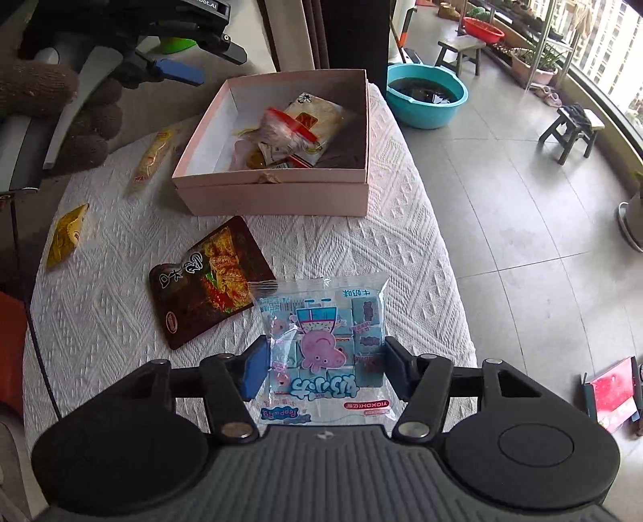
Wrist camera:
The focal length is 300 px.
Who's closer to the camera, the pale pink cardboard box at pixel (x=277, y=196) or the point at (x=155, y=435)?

The point at (x=155, y=435).

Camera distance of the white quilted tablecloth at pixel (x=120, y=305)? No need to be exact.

About 29 cm.

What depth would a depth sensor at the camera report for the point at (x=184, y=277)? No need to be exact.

About 28 cm.

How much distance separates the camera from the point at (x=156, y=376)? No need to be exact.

About 7 cm.

